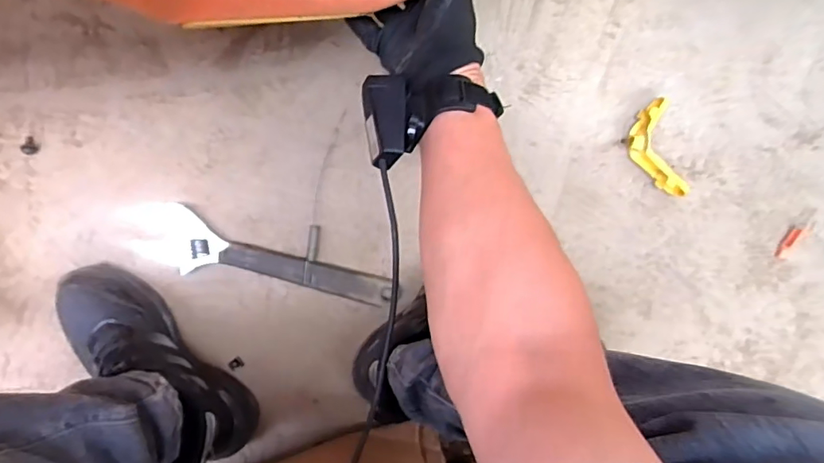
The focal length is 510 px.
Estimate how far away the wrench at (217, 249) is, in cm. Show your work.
Edge pixels: (125, 211), (390, 294)
True span across the line of sight ≈ 32.2 cm
Span in the image = √((390 - 125)² + (294 - 211)²) = 278 px
Distance = focal length × true span / span in the image = 510 × 32.2 / 278 = 59.1 cm
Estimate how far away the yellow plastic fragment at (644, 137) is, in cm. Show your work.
Edge pixels: (655, 98), (679, 196)
True span across the line of sight ≈ 12.3 cm
Span in the image = √((679 - 655)² + (196 - 98)²) = 101 px
Distance = focal length × true span / span in the image = 510 × 12.3 / 101 = 62.1 cm
